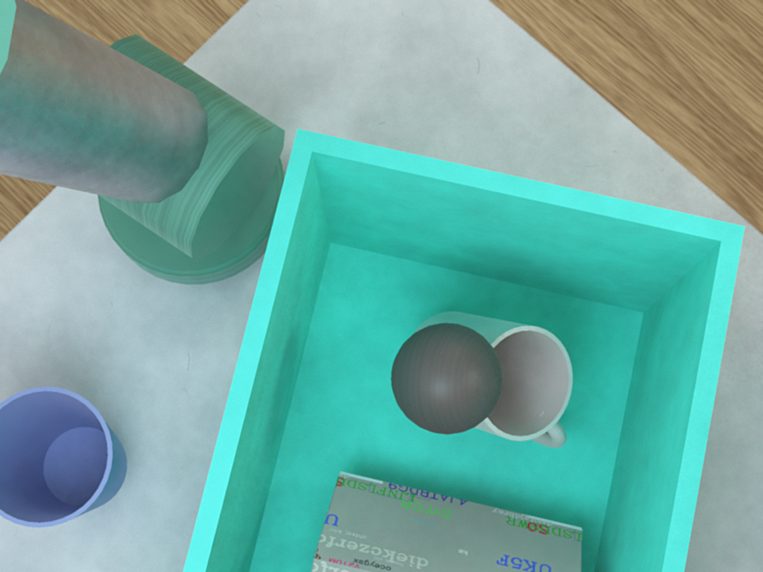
1. Identify the one closer to the camera: the ball located at 446,378 or the cup located at 56,457. Answer in a sentence.
Between the ball located at 446,378 and the cup located at 56,457, the one that comes first in depth is the ball.
2. camera-to-point at 651,204 minus camera-to-point at 247,366? Answer in a sentence.
Seen from the camera, the point at 651,204 lies further off than the point at 247,366 by about 0.245 m.
3. Distance of the point at 493,159 from the lens? Answer in a sentence.
The camera is separated from the point at 493,159 by 0.929 m.
4. Tell me the distance from the viewpoint to the point at 255,196. Answer in a sentence.
The camera is separated from the point at 255,196 by 0.840 m.
